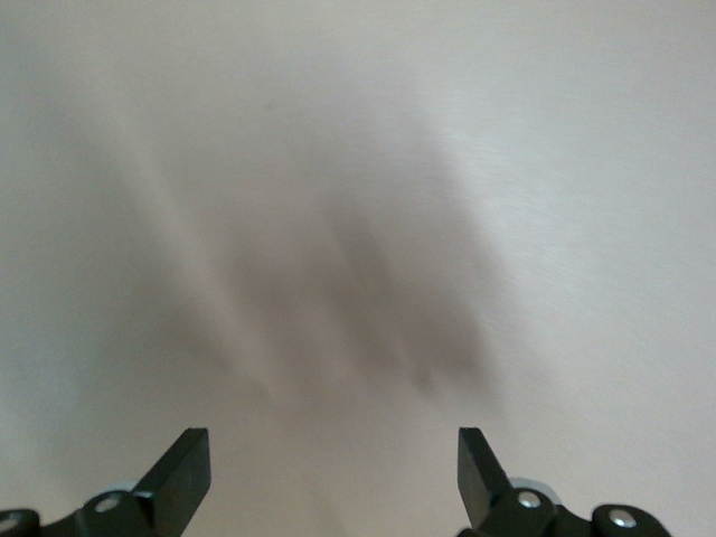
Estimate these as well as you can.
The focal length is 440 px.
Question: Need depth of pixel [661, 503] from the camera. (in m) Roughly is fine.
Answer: 0.22m

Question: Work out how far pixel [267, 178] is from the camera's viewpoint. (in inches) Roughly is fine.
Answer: 8in

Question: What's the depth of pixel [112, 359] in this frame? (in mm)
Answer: 225mm

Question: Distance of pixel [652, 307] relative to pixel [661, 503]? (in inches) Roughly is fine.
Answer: 4in

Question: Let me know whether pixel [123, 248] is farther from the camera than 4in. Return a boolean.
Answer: true

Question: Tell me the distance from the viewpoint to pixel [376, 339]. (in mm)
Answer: 214mm

